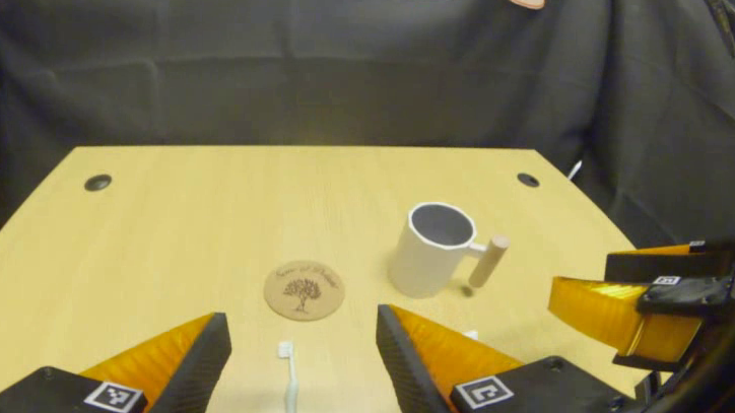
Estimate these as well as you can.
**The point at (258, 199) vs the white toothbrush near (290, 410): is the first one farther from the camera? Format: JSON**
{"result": true}

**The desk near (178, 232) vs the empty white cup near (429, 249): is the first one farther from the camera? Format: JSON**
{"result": true}

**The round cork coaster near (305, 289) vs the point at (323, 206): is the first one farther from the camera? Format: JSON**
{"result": false}

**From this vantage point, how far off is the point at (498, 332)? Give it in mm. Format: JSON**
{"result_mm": 387}

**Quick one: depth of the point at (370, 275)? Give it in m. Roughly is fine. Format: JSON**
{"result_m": 0.44}

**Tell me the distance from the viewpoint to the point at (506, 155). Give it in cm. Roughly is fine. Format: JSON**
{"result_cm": 83}

